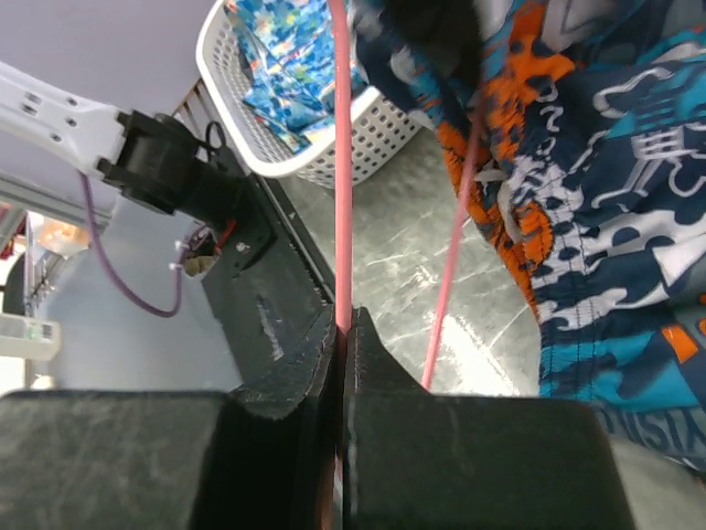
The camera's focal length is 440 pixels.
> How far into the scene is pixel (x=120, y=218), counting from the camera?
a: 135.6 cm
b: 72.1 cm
b
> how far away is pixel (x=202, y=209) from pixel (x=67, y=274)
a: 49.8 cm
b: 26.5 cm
a
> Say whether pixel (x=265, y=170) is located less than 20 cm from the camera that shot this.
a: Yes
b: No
b
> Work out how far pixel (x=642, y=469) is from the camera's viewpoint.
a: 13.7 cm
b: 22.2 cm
b
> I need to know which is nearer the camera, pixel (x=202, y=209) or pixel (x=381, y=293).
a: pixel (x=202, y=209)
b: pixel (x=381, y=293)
b
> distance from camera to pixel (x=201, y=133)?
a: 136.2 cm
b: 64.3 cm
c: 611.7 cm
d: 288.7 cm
b
